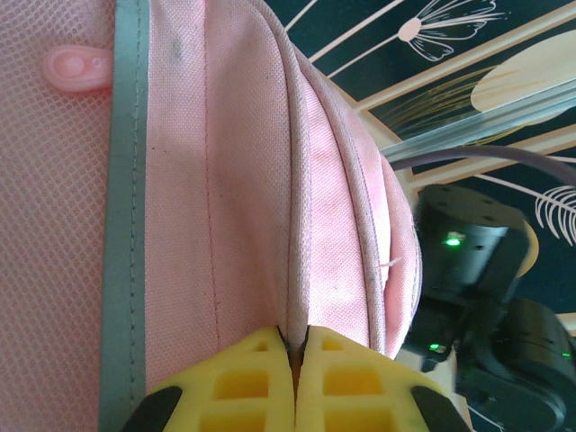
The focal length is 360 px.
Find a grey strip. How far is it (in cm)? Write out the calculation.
Location: (121, 218)
Opposite edges: (106, 215), (144, 216)
Span in the image = √((144 - 106)² + (216 - 215)²) = 38 px
True span ≈ 1.0 cm
Depth = focal length · true span / span in the image = 360 · 1.0 / 38 = 9.5 cm
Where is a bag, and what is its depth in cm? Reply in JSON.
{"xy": [253, 211], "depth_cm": 10.6}
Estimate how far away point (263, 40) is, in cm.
11.2
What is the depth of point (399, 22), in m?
0.47
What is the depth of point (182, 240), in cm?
11.0
